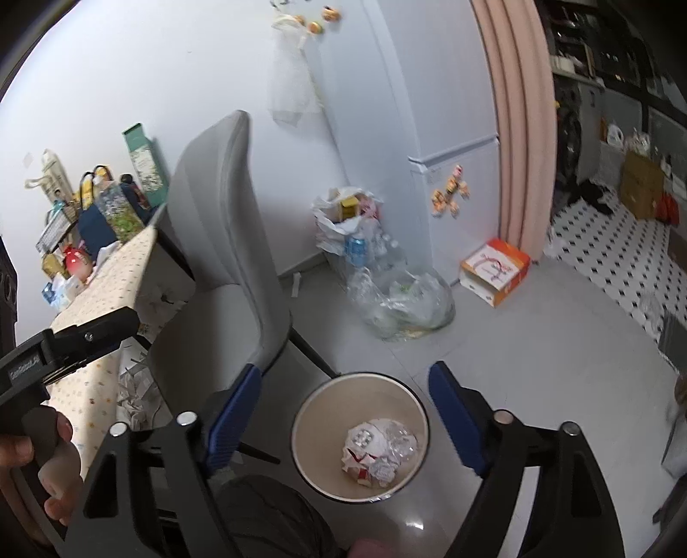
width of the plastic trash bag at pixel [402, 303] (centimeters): 35.1
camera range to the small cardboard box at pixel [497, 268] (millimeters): 938
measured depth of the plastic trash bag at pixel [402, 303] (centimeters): 86.8
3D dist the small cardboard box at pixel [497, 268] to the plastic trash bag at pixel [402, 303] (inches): 17.9
